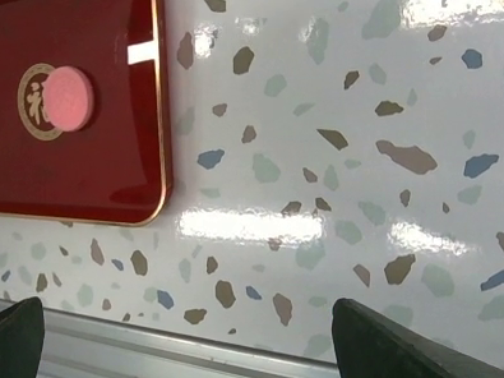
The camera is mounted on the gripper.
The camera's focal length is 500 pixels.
Q1. To make the centring error on the pink disc worse, should the camera be rotated left or right?
A1. right

Q2. To push the pink disc off the nearer of the photo's left and right edges, which side of it do I poke, right or left?
A2. right

